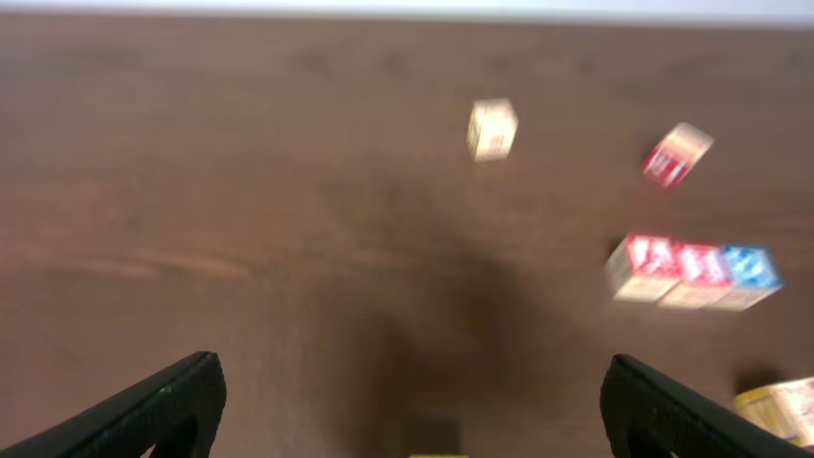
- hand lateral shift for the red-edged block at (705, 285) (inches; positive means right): 7.2
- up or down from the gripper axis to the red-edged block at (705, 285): down
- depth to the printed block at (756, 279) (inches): 10.0
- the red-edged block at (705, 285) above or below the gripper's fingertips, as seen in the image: above
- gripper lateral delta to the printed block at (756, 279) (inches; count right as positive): 8.5
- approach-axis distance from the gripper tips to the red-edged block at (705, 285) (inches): 5.6
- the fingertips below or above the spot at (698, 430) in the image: above
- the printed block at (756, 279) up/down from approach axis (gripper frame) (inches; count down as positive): 2.6
